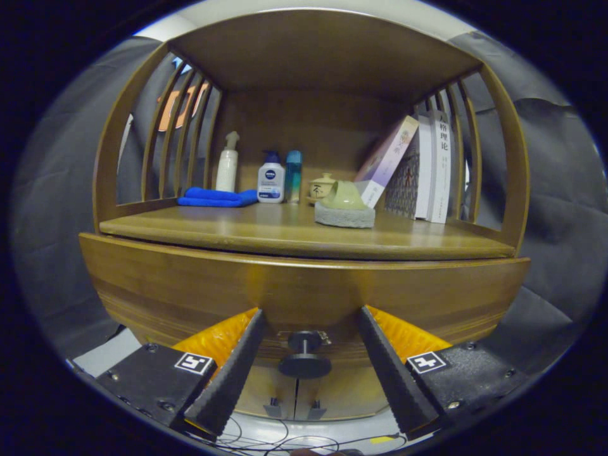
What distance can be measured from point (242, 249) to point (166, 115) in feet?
3.43

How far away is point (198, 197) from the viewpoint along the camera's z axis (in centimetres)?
38.9

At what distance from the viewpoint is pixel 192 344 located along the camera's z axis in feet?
0.27

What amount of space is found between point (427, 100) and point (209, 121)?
547 millimetres

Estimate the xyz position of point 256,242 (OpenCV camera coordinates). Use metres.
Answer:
(-0.035, 0.012, 0.147)

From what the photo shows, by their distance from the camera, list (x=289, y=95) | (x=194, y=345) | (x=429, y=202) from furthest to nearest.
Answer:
1. (x=289, y=95)
2. (x=429, y=202)
3. (x=194, y=345)

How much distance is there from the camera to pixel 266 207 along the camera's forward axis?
0.40 metres

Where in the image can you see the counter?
(258,231)

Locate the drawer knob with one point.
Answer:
[304,353]

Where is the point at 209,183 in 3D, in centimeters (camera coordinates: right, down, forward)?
(-25.6, -13.9, 50.0)

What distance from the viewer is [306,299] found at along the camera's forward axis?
13.7 cm

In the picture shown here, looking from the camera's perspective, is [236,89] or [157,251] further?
[236,89]

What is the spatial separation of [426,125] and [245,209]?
0.43 m

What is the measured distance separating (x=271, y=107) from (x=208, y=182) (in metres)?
0.30

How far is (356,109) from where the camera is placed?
47.5 centimetres

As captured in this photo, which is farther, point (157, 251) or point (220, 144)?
point (220, 144)

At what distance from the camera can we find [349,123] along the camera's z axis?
48.9 centimetres

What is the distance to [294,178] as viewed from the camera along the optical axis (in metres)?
0.51

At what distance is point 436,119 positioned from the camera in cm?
29.4
